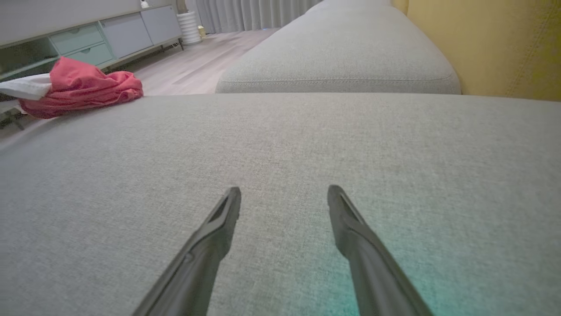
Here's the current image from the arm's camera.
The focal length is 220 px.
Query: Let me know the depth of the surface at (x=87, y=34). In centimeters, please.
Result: 169.8 centimeters or so.
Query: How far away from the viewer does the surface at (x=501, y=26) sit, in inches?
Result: Around 13.2 inches.
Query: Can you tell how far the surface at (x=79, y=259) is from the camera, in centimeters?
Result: I'd estimate 13.2 centimeters.
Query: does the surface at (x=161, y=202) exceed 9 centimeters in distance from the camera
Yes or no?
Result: Yes.
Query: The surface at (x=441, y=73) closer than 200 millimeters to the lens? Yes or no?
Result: No.
